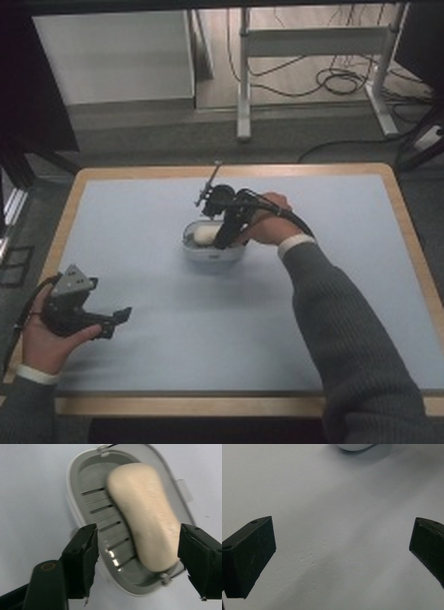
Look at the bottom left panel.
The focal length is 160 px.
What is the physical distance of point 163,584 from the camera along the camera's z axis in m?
0.14

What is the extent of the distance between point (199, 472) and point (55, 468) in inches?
6.68

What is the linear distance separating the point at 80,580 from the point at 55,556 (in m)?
0.11

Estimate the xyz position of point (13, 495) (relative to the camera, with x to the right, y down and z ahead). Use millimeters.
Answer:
(-101, -33, 178)

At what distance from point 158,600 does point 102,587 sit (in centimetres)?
6.4

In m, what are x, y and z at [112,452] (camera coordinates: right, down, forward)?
(0.002, -0.064, 0.140)

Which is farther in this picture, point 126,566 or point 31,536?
point 31,536

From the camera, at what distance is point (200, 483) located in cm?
19.1

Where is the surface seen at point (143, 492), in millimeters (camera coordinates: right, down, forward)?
(26, -27, 128)

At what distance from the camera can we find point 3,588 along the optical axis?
17.1 cm

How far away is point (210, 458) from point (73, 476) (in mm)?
173

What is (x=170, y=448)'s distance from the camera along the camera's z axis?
0.628 ft

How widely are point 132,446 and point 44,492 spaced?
0.10 m

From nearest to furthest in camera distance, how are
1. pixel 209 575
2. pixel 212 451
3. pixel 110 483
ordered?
pixel 209 575 → pixel 110 483 → pixel 212 451

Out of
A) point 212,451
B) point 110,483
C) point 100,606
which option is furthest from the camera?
point 212,451

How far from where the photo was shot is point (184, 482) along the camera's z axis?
0.19 metres

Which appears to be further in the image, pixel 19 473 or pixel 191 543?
pixel 19 473

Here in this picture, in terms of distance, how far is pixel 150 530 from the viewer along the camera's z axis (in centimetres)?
12.7

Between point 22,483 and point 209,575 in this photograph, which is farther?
point 22,483

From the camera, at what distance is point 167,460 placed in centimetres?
19.0

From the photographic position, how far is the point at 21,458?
18.1 cm

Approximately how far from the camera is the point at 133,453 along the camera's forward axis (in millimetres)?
149

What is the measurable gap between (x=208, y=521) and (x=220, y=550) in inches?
5.64
